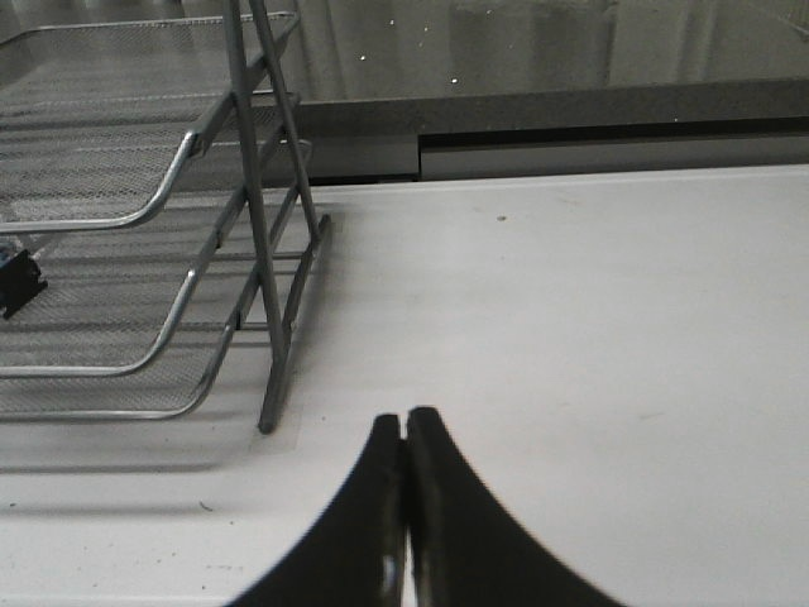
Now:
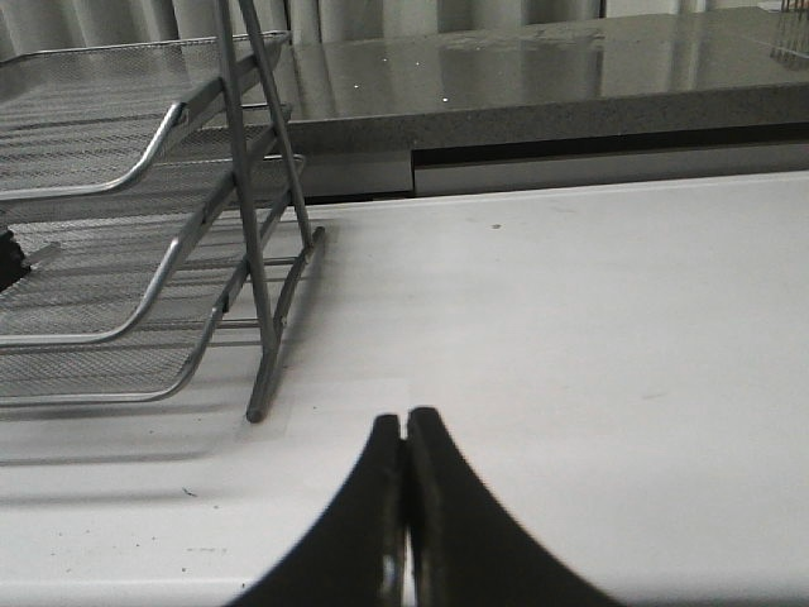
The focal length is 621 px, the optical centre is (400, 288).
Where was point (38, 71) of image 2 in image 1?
[42, 48]
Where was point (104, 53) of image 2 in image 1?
[108, 31]
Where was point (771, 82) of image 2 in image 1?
[787, 74]
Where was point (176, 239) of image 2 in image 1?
[192, 269]
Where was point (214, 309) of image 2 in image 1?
[227, 327]
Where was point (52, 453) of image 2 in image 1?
[72, 459]
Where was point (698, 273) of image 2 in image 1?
[700, 280]
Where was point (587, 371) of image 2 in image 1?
[588, 387]
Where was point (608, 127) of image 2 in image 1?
[619, 116]
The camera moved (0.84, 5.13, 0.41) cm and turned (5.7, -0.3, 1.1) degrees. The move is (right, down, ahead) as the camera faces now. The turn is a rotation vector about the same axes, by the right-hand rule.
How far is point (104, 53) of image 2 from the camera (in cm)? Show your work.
Same point in image 1: (108, 31)
Lens distortion: small
Corrected for the turn = (108, 31) rotated by (-5.7, 0.3, -1.1) degrees = (118, 107)
Disparity in y = 107 - 53 = 54 px
Pixels from centre = 107 - 288 = -181 px
Depth = (focal length * move down - pixels from centre * move ahead) / disparity = (621 * 5.13 - (-181) * 0.41) / 54 = (3185.73 - (-74.21)) / 54 = 3259.94 / 54 = 60.4 cm
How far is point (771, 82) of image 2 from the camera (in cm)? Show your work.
Same point in image 1: (787, 74)
Lens distortion: small
Corrected for the turn = (787, 74) rotated by (-5.7, 0.3, -1.1) degrees = (777, 133)
Disparity in y = 133 - 82 = 51 px
Pixels from centre = 133 - 288 = -155 px
Depth = (focal length * move down - pixels from centre * move ahead) / disparity = (621 * 5.13 - (-155) * 0.41) / 51 = (3185.73 - (-63.55)) / 51 = 3249.28 / 51 = 63.7 cm
